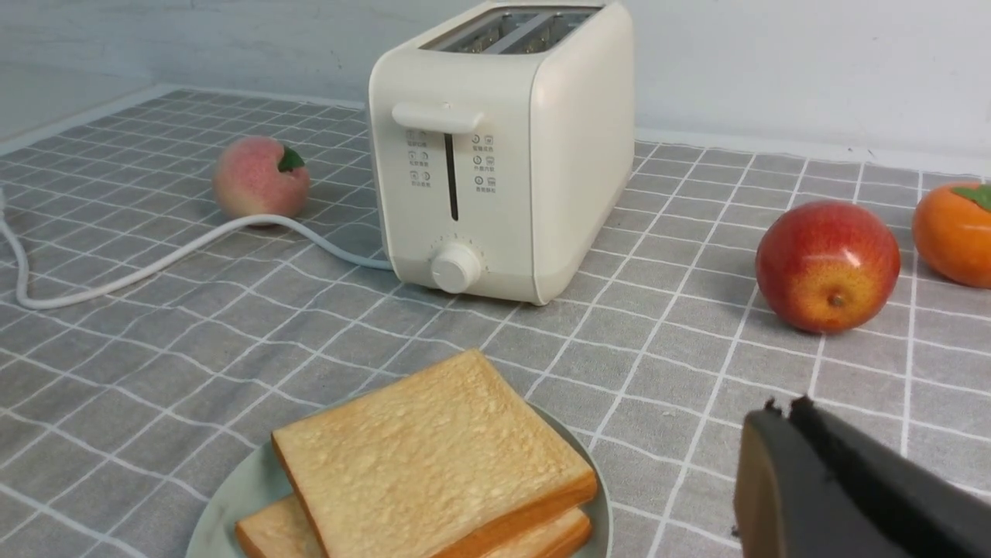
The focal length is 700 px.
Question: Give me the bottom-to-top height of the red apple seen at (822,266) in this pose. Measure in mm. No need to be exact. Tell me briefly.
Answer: In this pose, the height of the red apple seen at (822,266) is 75mm.

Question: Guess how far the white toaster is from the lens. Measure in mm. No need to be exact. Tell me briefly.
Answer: Seen from the camera, the white toaster lies at a depth of 402mm.

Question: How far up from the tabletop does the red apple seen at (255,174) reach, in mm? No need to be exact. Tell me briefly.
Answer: The red apple seen at (255,174) stands 72mm high.

